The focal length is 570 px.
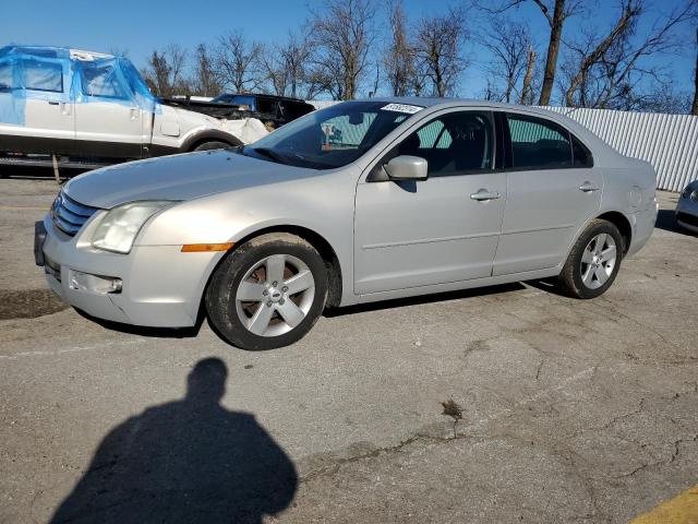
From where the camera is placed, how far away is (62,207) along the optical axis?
3498 millimetres

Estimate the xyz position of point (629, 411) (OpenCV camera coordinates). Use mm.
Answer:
(1526, 809, 3119)

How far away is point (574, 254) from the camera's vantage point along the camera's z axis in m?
4.69

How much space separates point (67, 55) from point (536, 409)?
850cm

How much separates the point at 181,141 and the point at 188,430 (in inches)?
285

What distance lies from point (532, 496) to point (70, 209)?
2.89 meters

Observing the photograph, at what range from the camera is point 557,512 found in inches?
89.0

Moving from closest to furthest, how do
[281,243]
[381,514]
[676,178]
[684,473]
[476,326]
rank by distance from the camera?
[381,514] < [684,473] < [281,243] < [476,326] < [676,178]

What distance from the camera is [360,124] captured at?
4.23 metres

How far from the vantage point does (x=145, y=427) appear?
103 inches

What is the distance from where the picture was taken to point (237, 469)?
2.36 meters

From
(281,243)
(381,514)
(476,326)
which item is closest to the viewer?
(381,514)

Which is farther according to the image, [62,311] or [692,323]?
[692,323]

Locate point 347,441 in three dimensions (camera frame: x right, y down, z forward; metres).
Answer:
(-0.01, 0.82, 2.63)

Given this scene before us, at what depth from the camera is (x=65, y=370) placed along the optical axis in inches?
121

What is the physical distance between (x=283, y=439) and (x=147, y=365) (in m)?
1.04

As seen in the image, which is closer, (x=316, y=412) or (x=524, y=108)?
(x=316, y=412)

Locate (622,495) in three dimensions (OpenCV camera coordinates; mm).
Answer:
(1141, 973, 2398)

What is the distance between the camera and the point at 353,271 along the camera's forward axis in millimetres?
3650

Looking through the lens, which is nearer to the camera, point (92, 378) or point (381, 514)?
point (381, 514)

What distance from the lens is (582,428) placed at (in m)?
2.89

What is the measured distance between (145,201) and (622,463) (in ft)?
8.94

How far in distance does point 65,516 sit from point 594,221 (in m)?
4.26
